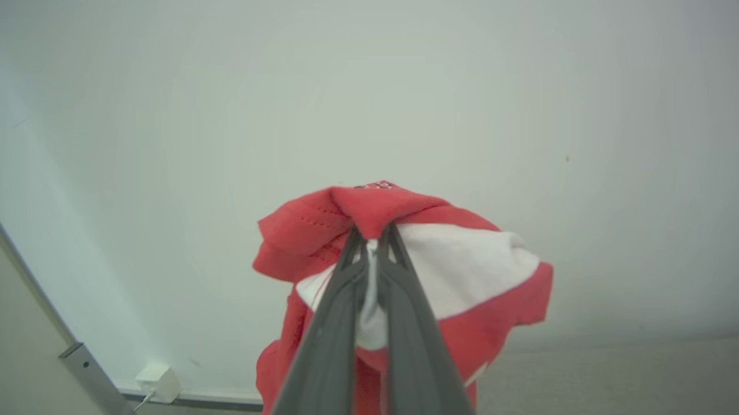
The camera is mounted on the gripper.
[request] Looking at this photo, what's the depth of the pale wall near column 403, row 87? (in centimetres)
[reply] 42.5 centimetres
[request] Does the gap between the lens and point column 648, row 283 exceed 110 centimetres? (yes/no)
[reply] no
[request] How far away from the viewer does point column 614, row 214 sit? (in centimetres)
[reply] 43.2 centimetres
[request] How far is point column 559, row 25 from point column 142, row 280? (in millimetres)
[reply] 934 millimetres
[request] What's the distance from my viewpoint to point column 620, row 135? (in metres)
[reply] 0.396 metres
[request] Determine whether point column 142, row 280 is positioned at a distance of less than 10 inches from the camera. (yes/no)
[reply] no
